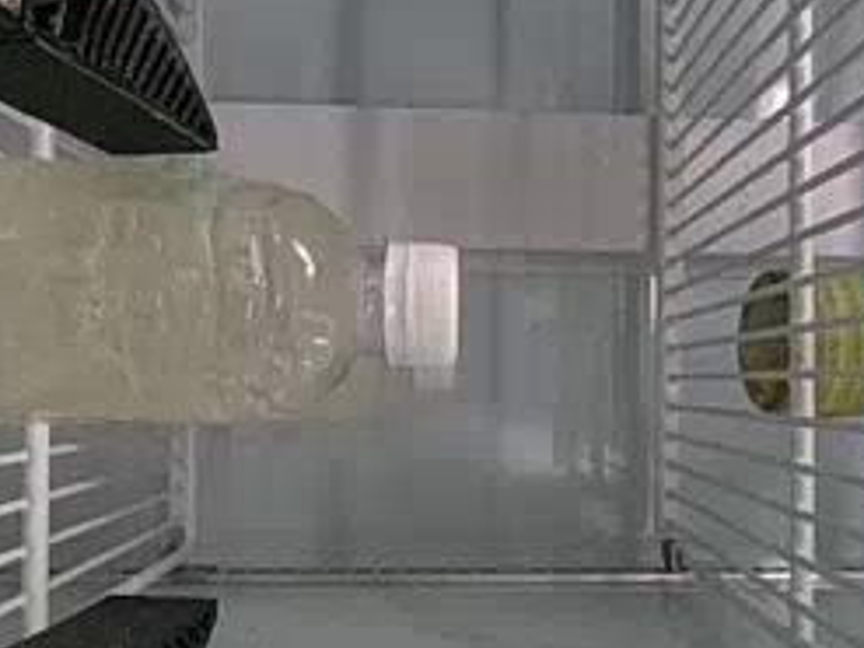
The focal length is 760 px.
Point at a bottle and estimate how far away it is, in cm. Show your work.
Pixel: (92, 292)
Edge pixels: (157, 166), (157, 418)
Size in the image = 418 - 166 = 252 px
Physical size ≈ 5.6 cm
Distance = focal length * physical size / size in the image = 760 * 5.6 / 252 = 16.9 cm
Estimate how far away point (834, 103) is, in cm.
48.1
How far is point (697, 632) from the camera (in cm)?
34.3
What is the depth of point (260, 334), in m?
0.165
